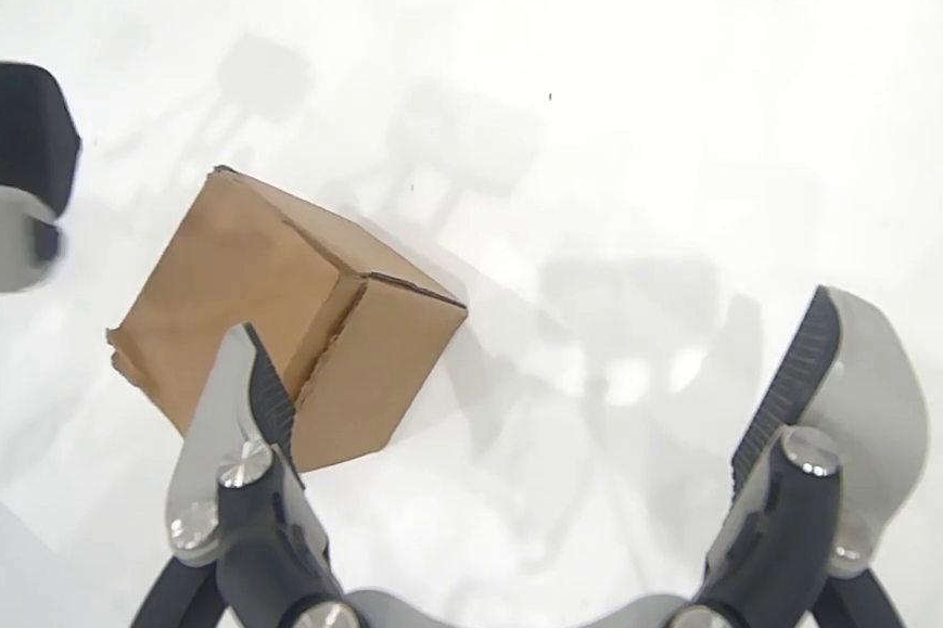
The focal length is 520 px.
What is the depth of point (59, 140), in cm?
18.4
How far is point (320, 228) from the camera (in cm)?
18.0
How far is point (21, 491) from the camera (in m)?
0.30
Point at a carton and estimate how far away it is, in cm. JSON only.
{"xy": [276, 318], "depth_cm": 15.8}
